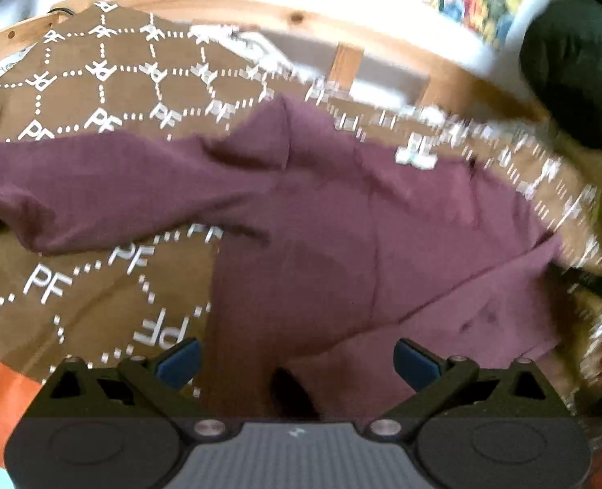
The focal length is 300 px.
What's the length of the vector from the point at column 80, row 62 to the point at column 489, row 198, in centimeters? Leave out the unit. 54.4
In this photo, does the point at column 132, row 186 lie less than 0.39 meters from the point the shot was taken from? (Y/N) Y.
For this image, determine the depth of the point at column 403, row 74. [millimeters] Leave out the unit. 500
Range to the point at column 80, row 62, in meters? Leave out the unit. 0.225
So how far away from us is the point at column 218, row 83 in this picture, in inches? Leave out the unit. 13.9
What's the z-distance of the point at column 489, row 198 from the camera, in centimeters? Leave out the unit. 35.3
